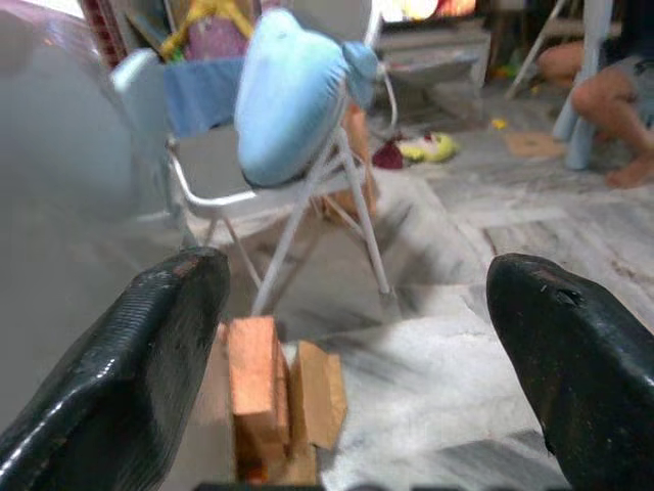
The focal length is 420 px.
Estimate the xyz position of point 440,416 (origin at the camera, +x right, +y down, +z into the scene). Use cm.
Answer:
(22.9, 35.6, 86.4)

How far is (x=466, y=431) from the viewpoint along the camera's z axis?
2.754 ft

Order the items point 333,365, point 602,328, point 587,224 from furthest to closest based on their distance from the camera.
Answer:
1. point 587,224
2. point 333,365
3. point 602,328

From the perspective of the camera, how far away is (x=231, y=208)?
80.4 centimetres

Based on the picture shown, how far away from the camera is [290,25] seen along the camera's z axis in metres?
0.85

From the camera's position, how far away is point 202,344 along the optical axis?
0.281 ft

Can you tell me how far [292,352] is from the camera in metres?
1.00

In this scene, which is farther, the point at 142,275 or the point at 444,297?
the point at 444,297

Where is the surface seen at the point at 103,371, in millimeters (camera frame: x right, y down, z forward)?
(-31, 17, 57)

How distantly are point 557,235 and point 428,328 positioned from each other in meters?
0.58

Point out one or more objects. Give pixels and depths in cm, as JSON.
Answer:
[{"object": "box", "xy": [268, 394], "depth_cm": 72.3}]

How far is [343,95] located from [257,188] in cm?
24.2

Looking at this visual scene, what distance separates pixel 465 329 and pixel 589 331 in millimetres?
1024

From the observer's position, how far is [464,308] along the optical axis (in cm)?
108.4

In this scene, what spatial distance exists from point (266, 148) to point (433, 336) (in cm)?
60.4

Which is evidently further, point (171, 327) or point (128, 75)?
point (128, 75)

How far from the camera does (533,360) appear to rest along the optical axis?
82 millimetres

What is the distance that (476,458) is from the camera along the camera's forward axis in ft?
2.62
